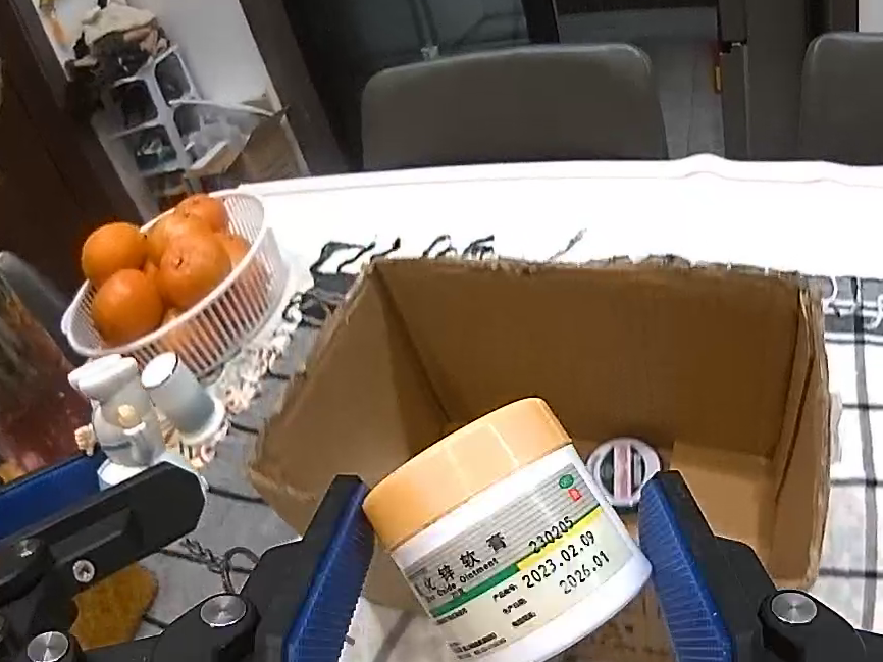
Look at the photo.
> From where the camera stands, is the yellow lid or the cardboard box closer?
The yellow lid
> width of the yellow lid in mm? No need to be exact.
About 10 mm
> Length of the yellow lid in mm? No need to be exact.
About 36 mm
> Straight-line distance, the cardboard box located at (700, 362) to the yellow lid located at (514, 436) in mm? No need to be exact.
About 239 mm
